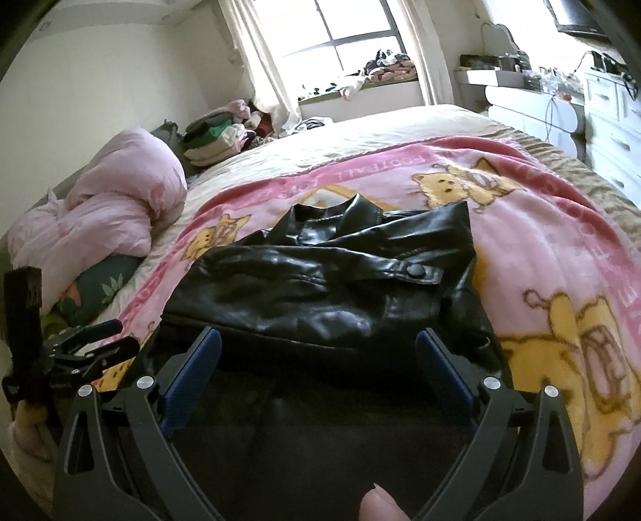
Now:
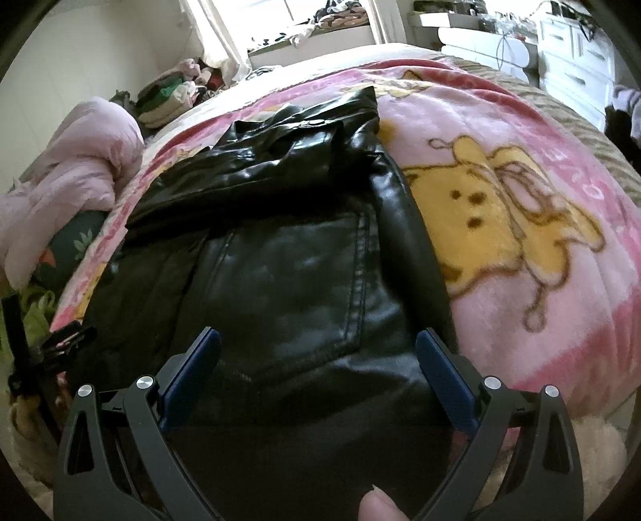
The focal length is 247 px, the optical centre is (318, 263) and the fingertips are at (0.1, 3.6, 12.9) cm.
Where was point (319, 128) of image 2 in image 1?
[422, 286]
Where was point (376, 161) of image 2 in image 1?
[481, 348]
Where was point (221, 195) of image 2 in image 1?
[289, 349]
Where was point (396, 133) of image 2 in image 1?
[488, 274]
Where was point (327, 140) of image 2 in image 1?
[433, 313]
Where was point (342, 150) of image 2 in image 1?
[446, 324]
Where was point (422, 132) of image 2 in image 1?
[516, 276]
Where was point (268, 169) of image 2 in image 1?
[353, 336]
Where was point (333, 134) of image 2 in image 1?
[439, 304]
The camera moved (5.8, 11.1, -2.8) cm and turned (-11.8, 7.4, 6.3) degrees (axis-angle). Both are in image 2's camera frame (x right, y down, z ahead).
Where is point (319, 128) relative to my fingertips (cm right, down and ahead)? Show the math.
Match in image 1: (422, 286)
Lens distortion: too large to triangulate
Depth: about 23.0 cm
Right of the camera: about 0.1 cm
Down from the camera: about -14.1 cm
From the fingertips = (right, down, depth) - fingertips = (0.1, -14.1, 23.0) - (0.1, 3.6, 12.9) = (0.0, -17.7, 10.1) cm
Is that point where the fingertips would close? no
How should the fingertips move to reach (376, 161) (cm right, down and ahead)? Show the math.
Match in image 1: (481, 348)
Lens distortion: too large to triangulate
Depth: about 20.4 cm
Right of the camera: about 5.2 cm
Down from the camera: about -9.1 cm
From the fingertips = (right, down, depth) - fingertips = (5.2, -9.1, 20.4) - (0.1, 3.6, 12.9) = (5.1, -12.7, 7.5) cm
Is that point where the fingertips would close? no
